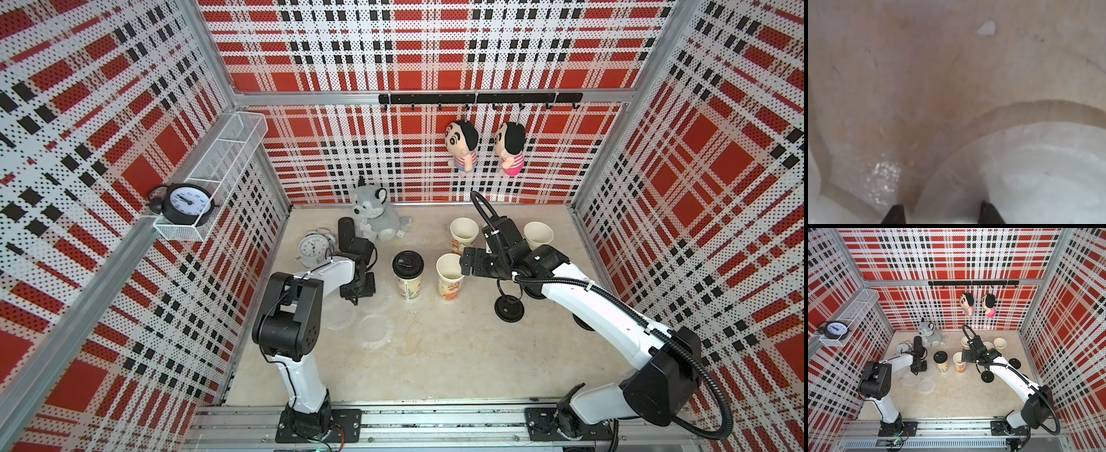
fingertips—the leak-proof paper @ <1072, 203> distance?
A) 6 cm B) 12 cm
A
